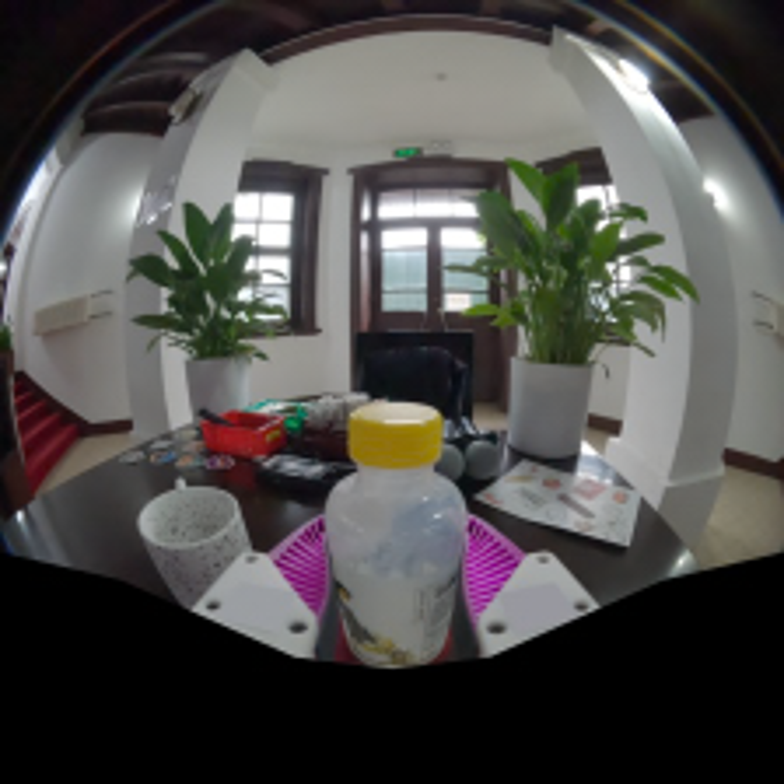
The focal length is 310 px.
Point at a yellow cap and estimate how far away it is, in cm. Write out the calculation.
Position in the image: (379, 435)
Endpoints: (351, 435), (439, 435)
Size in pixels = 439 - 351 = 88 px
Real size: about 3.4 cm
Depth = focal length * real size / size in pixels = 310 * 3.4 / 88 = 12.0 cm
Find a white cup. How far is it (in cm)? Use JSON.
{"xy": [190, 533], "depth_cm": 20.8}
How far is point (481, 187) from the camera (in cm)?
291.6
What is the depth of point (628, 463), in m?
1.00
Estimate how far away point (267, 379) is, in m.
3.07
